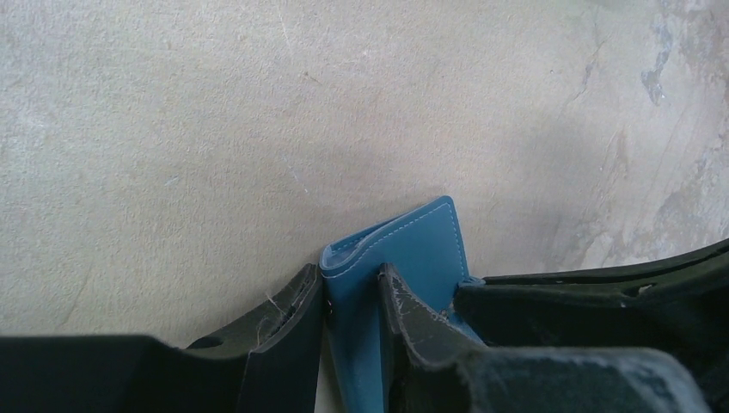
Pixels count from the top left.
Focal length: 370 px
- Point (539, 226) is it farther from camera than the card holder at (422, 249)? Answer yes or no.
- yes
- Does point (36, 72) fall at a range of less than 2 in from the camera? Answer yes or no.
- no
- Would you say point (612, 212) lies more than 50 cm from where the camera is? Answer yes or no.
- no
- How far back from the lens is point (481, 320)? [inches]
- 6.3 in
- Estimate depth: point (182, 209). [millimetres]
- 128 mm
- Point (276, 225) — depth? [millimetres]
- 145 mm
